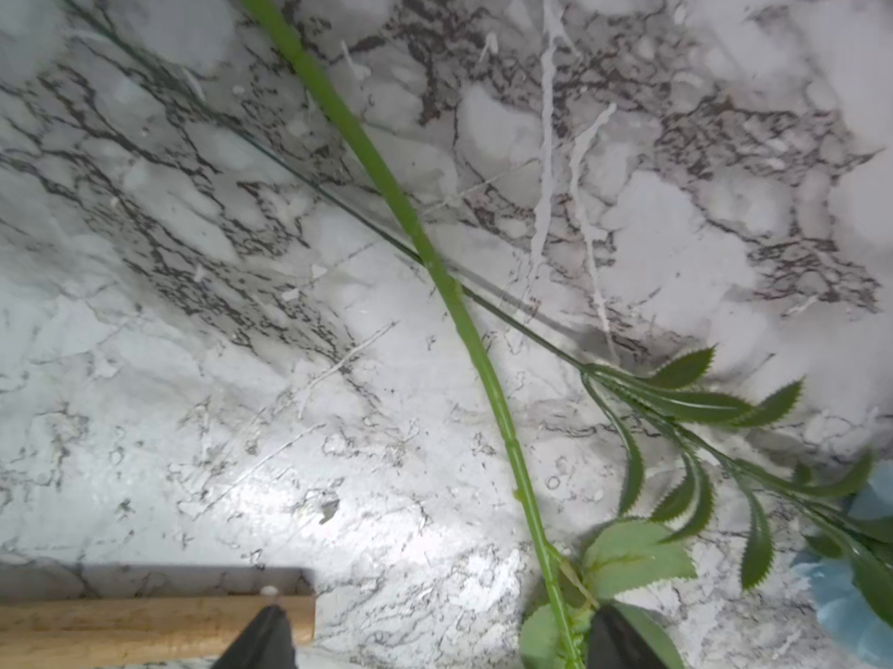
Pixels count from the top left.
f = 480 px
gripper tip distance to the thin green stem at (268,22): 12.9cm
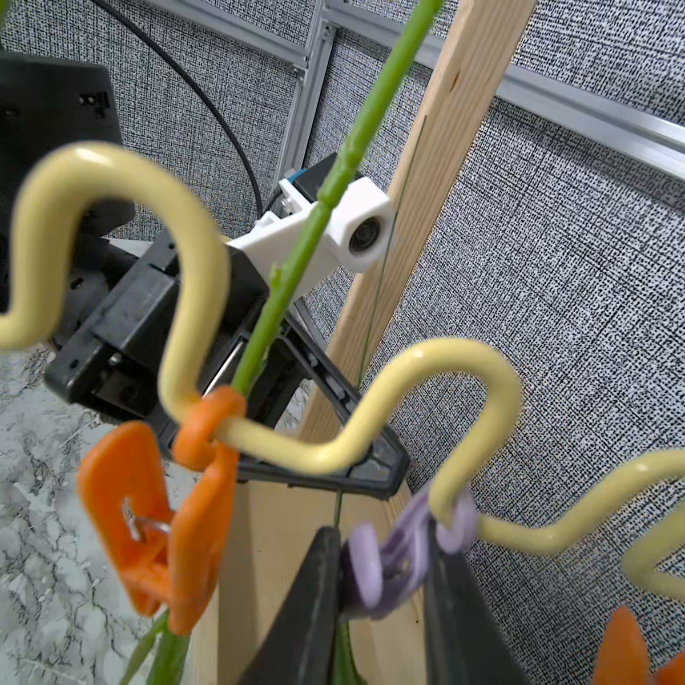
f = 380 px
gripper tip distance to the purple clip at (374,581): 1.0cm
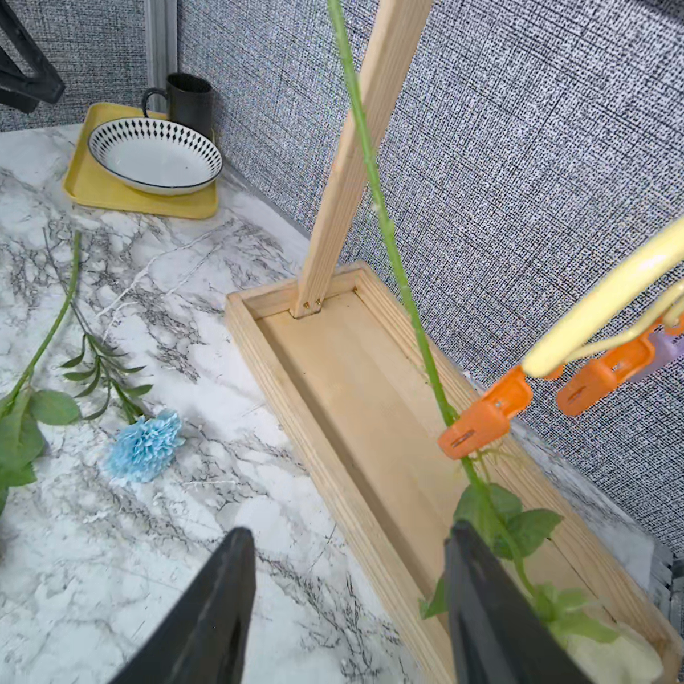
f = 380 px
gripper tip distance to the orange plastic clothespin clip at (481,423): 7.3cm
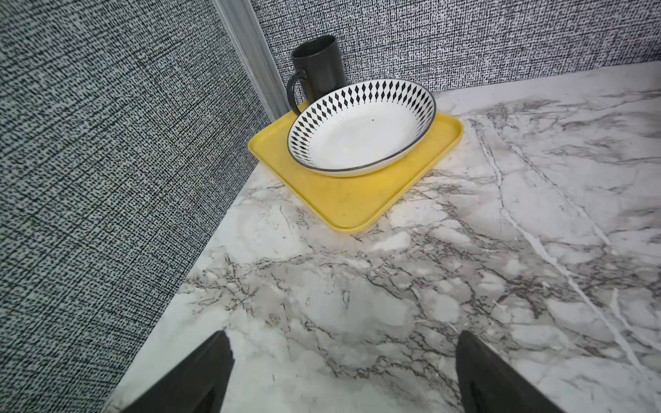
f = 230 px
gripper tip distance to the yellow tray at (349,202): 18.6cm
